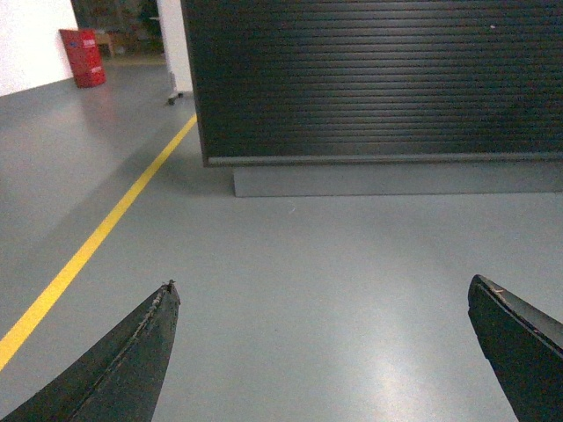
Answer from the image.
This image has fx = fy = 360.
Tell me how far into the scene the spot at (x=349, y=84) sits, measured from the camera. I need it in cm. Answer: 113.4 cm
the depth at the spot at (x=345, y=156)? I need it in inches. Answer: 48.0 in
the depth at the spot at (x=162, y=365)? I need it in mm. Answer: 89 mm
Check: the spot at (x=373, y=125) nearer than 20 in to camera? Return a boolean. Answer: false
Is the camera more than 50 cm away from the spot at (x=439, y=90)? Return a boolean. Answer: true
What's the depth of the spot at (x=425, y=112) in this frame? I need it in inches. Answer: 45.5 in
